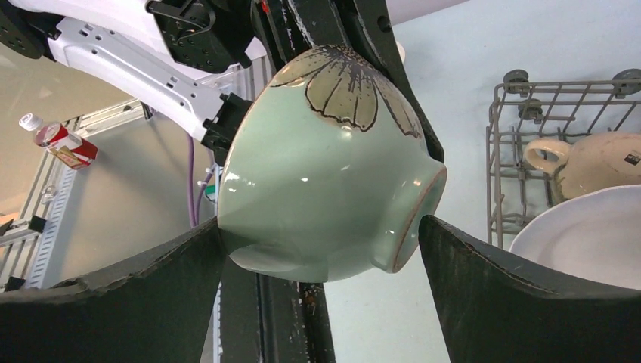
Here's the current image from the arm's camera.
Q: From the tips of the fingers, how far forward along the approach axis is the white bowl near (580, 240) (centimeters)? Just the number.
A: 6.2
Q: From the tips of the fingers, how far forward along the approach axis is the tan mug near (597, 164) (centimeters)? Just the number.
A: 14.1
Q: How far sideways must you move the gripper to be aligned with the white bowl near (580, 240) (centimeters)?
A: right 23.2
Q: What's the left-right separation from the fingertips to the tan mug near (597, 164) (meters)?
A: right 0.281
